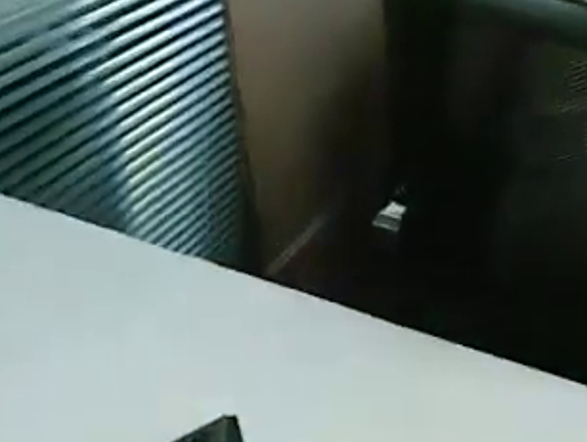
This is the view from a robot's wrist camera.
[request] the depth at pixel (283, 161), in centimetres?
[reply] From the lens, pixel (283, 161) is about 130.2 cm away.
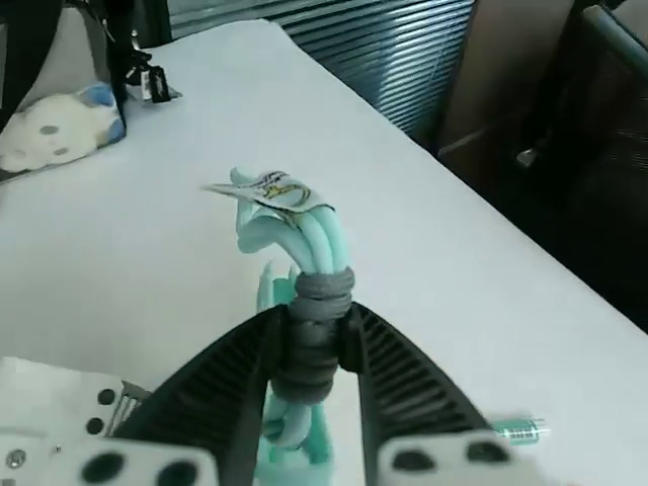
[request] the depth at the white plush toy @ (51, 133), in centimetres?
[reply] From the lens, the white plush toy @ (51, 133) is about 45.9 cm away.
